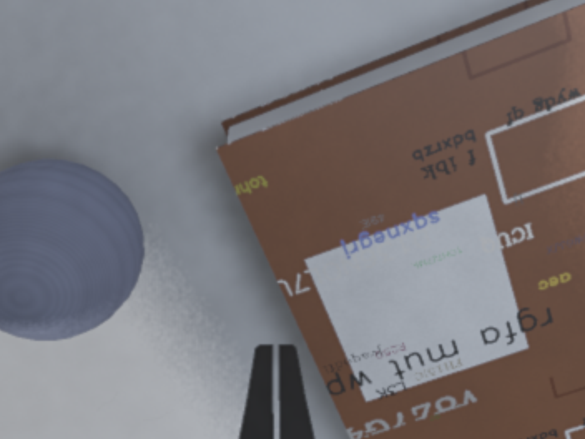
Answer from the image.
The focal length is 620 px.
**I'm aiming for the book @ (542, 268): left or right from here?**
Confirmed: right.

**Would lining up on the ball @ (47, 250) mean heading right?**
nope

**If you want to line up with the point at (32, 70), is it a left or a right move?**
Easy: left.

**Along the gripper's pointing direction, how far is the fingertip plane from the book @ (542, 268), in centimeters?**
Something like 3.3 centimeters.

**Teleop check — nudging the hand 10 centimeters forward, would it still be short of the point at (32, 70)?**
nope

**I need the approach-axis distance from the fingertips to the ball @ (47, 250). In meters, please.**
Estimated 0.012 meters.

